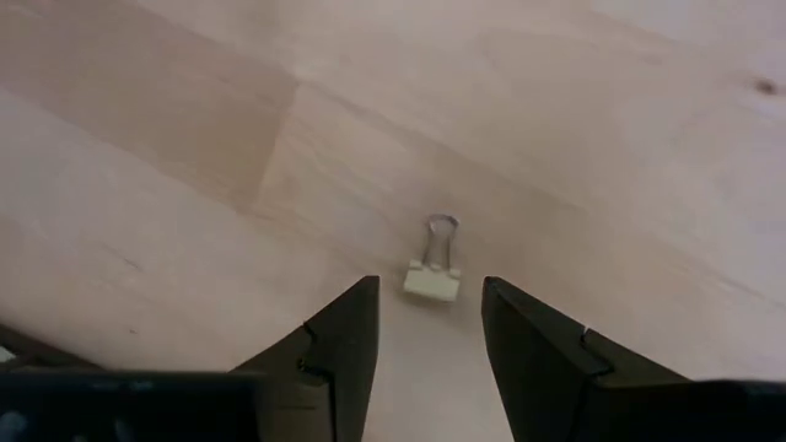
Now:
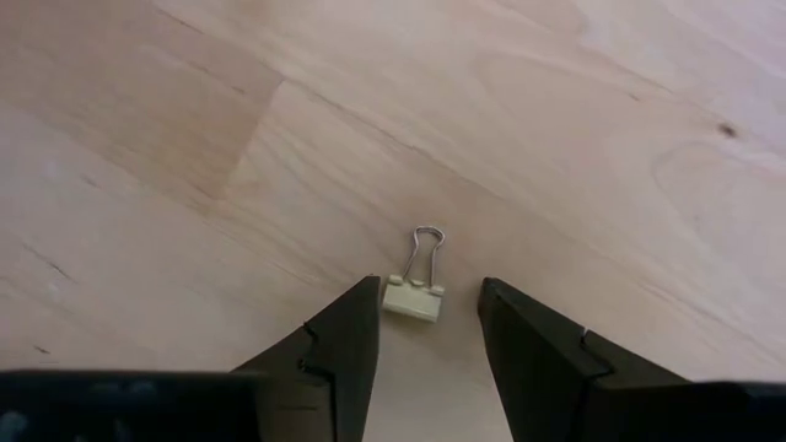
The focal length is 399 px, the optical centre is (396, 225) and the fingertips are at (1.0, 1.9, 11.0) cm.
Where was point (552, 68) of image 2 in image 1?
[560, 40]
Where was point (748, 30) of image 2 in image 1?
out of view
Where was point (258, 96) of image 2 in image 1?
[278, 101]
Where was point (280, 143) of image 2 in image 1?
[303, 143]
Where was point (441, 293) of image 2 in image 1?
[459, 276]
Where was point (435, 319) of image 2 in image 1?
[454, 300]
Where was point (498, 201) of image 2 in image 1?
[511, 184]
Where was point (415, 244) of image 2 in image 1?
[432, 232]
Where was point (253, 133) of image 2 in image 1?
[278, 136]
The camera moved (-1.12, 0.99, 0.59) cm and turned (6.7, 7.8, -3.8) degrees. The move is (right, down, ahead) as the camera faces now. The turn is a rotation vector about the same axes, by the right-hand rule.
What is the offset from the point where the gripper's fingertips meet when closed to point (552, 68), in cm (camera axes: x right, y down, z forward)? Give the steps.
In image 1: (560, 40)
Lens distortion: small
Without the rotation = (560, 40) rotated by (-6.7, -7.8, 3.8) degrees = (503, 109)
Disparity in x = 503 - 552 = -49 px
Pixels from centre = 503 - 396 = 107 px
Depth = (focal length × move right - pixels from centre × move ahead) / disparity = (399 × (-1.12) - 107 × 0.59) / (-49) = (-446.88 - 63.13) / (-49) = -510.01 / (-49) = 10.4 cm
Right of the camera = (x - centre x) × depth / focal length = (552 - 396) × 10.4 / 399 = 4.1 cm
Down from the camera = (y - centre y) × depth / focal length = (68 - 225) × 10.4 / 399 = -4.1 cm
Offset = (right, down, depth) - fingertips = (4.1, -4.1, 10.4) - (1.0, 1.9, 11.0) = (3.1, -6.0, -0.6) cm
Between the fingers? no
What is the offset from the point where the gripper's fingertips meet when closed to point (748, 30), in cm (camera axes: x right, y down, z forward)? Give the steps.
In image 1: out of view, so can't triangulate
Depth by eye ≈ 10.7 cm
Right of the camera = (x - centre x) × depth / focal length = (748 - 396) × 10.7 / 399 = 9.4 cm
Down from the camera = (y - centre y) × depth / focal length = (30 - 225) × 10.7 / 399 = -5.2 cm
Offset = (right, down, depth) - fingertips = (9.4, -5.2, 10.7) - (1.0, 1.9, 11.0) = (8.4, -7.1, -0.3) cm
Between the fingers? no
